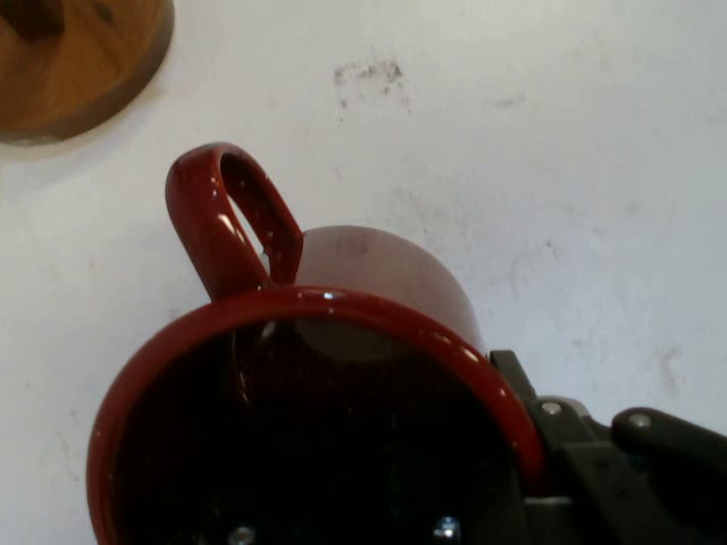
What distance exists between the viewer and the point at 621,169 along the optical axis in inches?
11.65

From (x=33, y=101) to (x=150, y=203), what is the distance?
8.4cm

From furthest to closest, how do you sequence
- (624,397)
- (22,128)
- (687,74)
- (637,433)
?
(22,128) > (687,74) > (624,397) > (637,433)

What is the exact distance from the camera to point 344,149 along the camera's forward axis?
0.33 m

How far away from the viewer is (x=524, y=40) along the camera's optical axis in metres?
0.33

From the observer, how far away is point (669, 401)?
0.26m

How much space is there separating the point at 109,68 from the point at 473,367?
0.972 ft

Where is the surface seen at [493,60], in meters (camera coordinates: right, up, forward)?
(0.061, 0.101, 0.328)

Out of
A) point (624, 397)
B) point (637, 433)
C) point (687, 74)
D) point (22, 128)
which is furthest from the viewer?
point (22, 128)

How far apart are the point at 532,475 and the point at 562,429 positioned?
0.01 meters

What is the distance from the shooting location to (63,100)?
34.8 cm

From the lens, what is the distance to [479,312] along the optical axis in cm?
28.5

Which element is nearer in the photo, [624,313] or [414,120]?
[624,313]

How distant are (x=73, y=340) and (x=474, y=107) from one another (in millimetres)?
215

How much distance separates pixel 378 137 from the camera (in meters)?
0.33

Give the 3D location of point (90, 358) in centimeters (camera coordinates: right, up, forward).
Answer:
(-12.5, -3.9, 31.5)

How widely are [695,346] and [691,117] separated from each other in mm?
103

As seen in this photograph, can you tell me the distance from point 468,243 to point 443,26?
117mm

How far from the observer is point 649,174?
0.961ft

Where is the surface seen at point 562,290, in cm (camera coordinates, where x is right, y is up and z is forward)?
(8.1, -0.8, 28.2)

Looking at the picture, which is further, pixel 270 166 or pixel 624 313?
pixel 270 166

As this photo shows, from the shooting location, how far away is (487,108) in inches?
12.59
